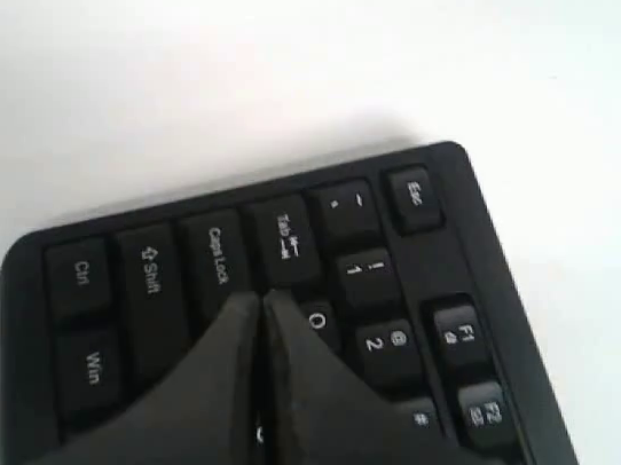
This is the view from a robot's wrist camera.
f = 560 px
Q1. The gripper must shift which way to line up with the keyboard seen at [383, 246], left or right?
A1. Right!

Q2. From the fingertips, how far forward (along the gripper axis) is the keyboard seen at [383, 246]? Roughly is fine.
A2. 4 centimeters along the approach axis.

